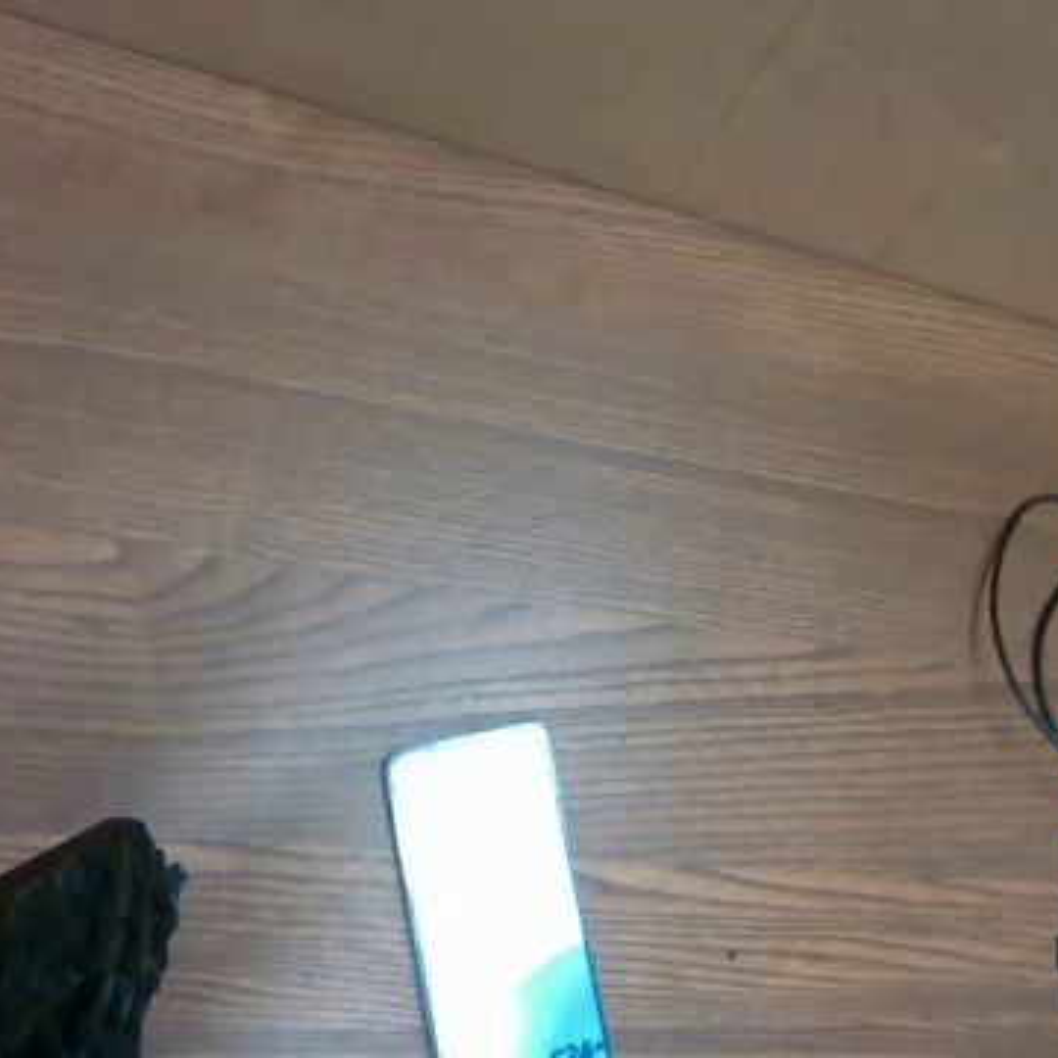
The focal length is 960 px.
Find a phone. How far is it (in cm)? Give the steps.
Location: (480, 821)
Edges: (413, 919), (575, 888)
Apparent size = √((575 − 413)² + (919 − 888)²) = 165 px
Real size ≈ 7.2 cm
Distance = focal length × real size / apparent size = 960 × 7.2 / 165 = 41.9 cm
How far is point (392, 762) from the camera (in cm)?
42.4
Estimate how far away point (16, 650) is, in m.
0.389
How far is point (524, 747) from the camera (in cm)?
44.6
